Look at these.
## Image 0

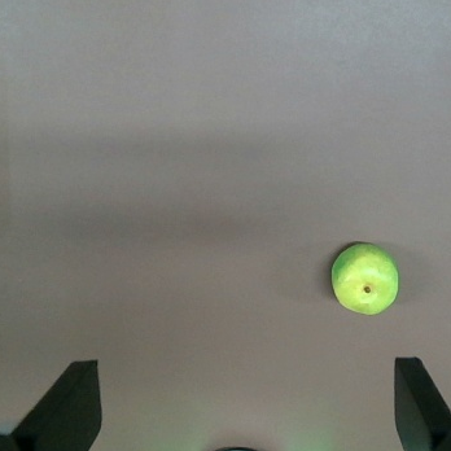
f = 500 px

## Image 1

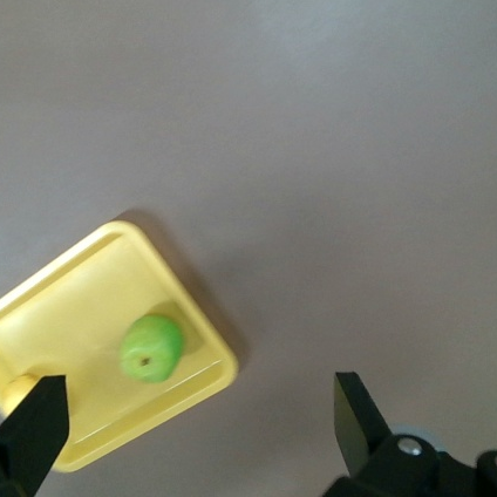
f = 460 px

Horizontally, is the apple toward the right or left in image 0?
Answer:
right
